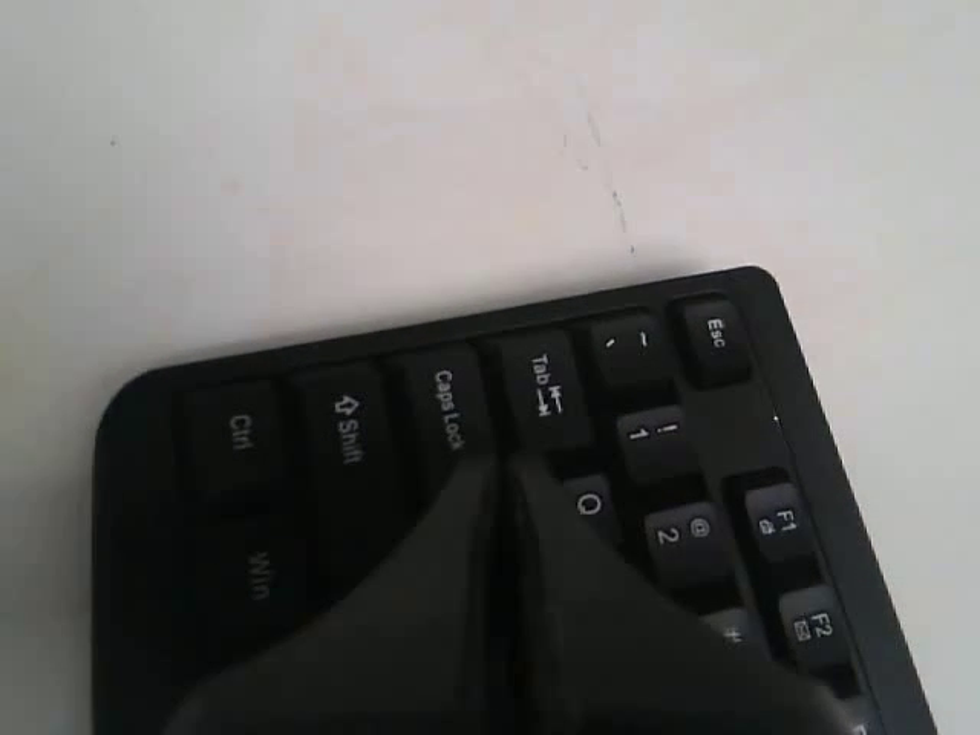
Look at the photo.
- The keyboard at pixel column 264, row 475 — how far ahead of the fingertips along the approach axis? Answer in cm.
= 1.7
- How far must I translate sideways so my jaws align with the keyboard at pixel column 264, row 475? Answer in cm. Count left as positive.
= 4.1
